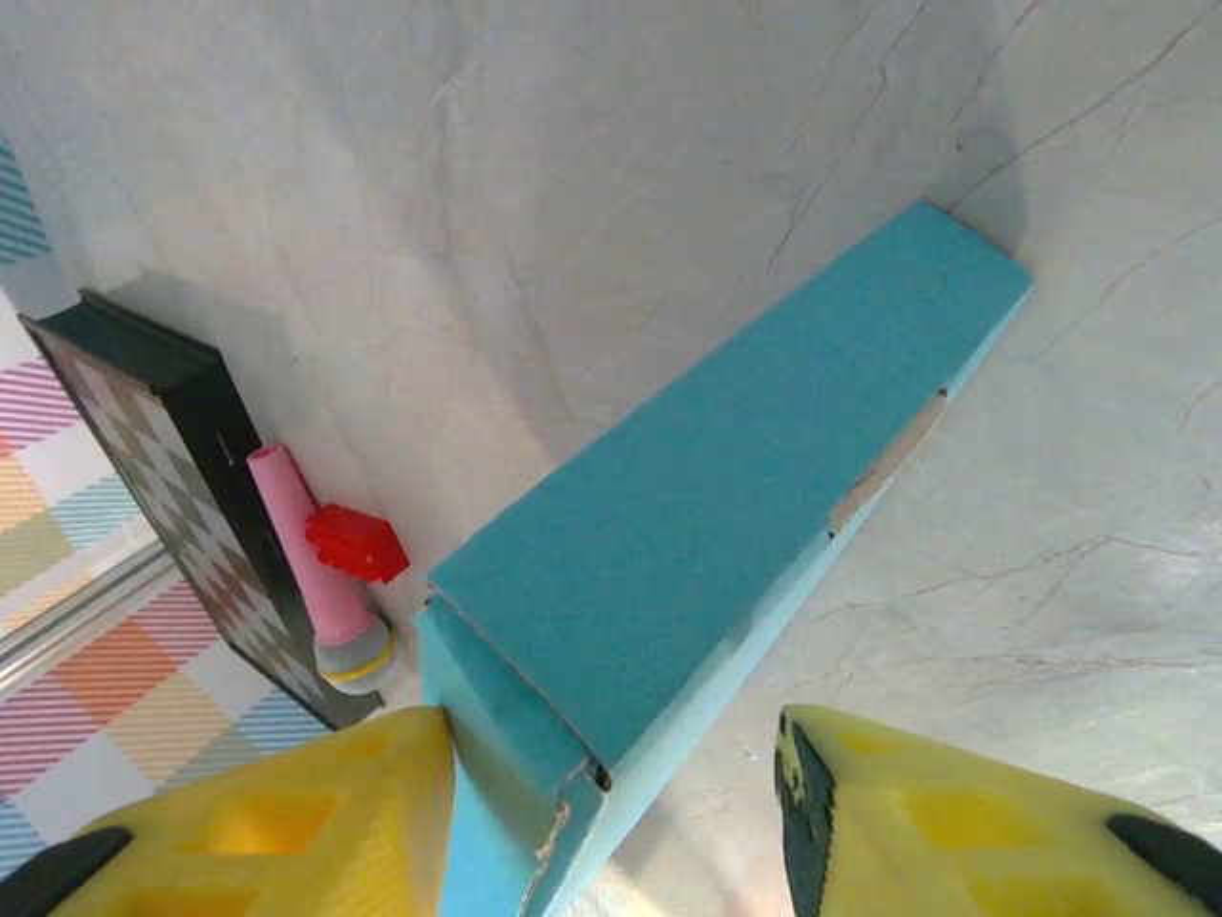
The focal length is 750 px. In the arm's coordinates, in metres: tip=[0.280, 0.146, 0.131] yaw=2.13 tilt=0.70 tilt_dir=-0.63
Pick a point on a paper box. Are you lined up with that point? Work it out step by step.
Paper box: pixel (600, 619)
Where the gripper would land if lowered vertically: (614, 744)
Error right in the image ≈ -0.004 m
Error up in the image ≈ 0.018 m
Image right, in the arm's axes = (cos(yaw), sin(yaw)) = (cos(2.13), sin(2.13)) = (-0.531, 0.848)
Image up, in the arm's axes = (-sin(yaw), cos(yaw)) = (-0.848, -0.531)
Move = error right * image right + error up * image up = -0.004 * (-0.531, 0.848) + 0.018 * (-0.848, -0.531) = (-0.013, -0.013) m
New position = tip + move = (0.280, 0.146) + (-0.013, -0.013) = (0.267, 0.133) m
Length of the move = sqrt((-0.013)^2 + (-0.013)^2) = 0.018 m
Lined up (within 0.02 m)? 0.018 < 0.02, so yes
